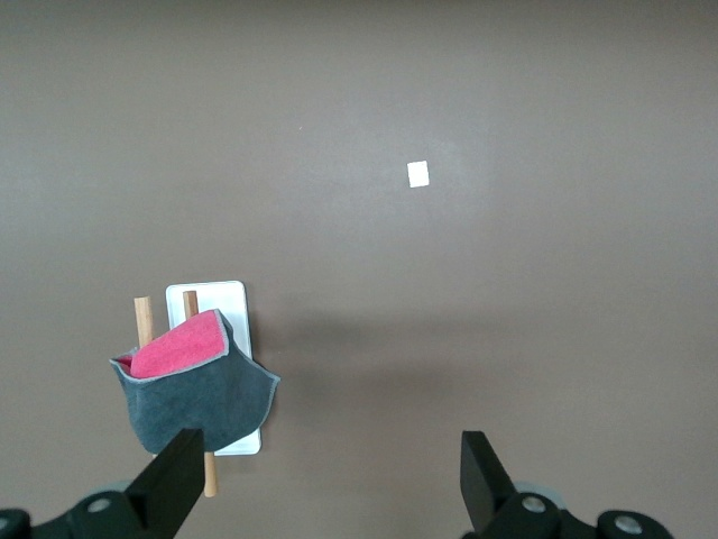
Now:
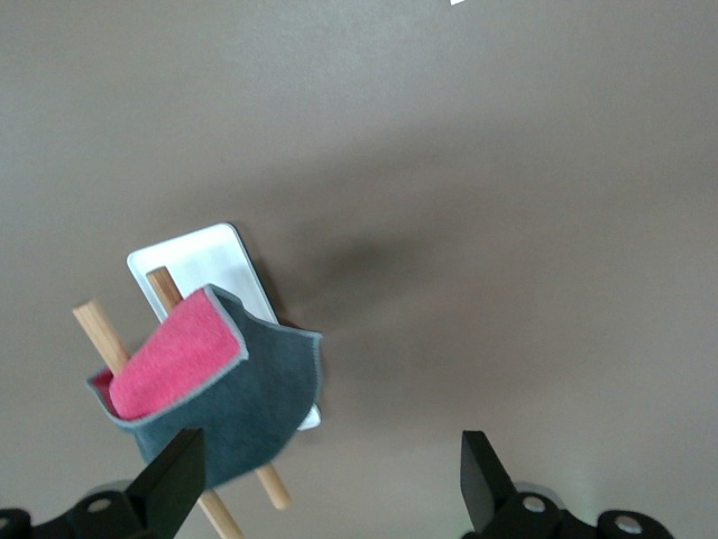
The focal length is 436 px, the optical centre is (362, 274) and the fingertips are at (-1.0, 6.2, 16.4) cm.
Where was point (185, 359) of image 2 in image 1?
[188, 347]
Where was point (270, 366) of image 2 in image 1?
[237, 384]
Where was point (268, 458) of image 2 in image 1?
[214, 448]
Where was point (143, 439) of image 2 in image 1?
[139, 398]
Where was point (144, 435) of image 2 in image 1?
[141, 395]
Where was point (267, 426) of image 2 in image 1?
[221, 422]
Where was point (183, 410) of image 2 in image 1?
[173, 386]
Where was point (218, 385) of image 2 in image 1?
[201, 375]
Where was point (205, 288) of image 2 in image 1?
[215, 310]
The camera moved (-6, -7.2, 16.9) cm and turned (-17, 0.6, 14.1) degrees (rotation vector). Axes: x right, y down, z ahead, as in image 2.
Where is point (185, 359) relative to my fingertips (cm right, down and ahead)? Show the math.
Same point in image 1: (188, 347)
Lens distortion: small
With the camera's turn undone = (188, 347) rotated by (17, -0.6, -14.1) degrees = (193, 258)
Shift in y = 258 - 359 = -101 px
Pixels from centre = 258 - 274 = -16 px
Depth = (focal length * move down - pixels from centre * move ahead) / shift = (436 * (-7.2) - (-16) * 16.9) / (-101) = (-3139.2 - (-270.4)) / (-101) = -2868.8 / (-101) = 28.4 cm
Right of the camera = (x - centre x) * depth / focal length = (185 - 362) * 28.4 / 436 = -11.5 cm
Down from the camera = (y - centre y) * depth / focal length = (359 - 274) * 28.4 / 436 = 5.5 cm
Offset = (right, down, depth) - fingertips = (-11.5, 5.5, 28.4) - (-1.0, 6.2, 16.4) = (-10.5, -0.7, 12.0) cm
Between the fingers? no
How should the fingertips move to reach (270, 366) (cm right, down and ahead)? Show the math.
Same point in image 1: (237, 384)
Lens distortion: small
With the camera's turn undone = (237, 384) rotated by (17, -0.6, -14.1) degrees = (251, 280)
Shift in y = 280 - 366 = -86 px
Pixels from centre = 280 - 274 = 6 px
Depth = (focal length * move down - pixels from centre * move ahead) / shift = (436 * (-7.2) - 6 * 16.9) / (-86) = (-3139.2 - 101.4) / (-86) = -3240.6 / (-86) = 37.7 cm
Right of the camera = (x - centre x) * depth / focal length = (270 - 362) * 37.7 / 436 = -8.0 cm
Down from the camera = (y - centre y) * depth / focal length = (366 - 274) * 37.7 / 436 = 8.0 cm
Offset = (right, down, depth) - fingertips = (-8.0, 8.0, 37.7) - (-1.0, 6.2, 16.4) = (-7.0, 1.8, 21.3) cm
Between the fingers? no
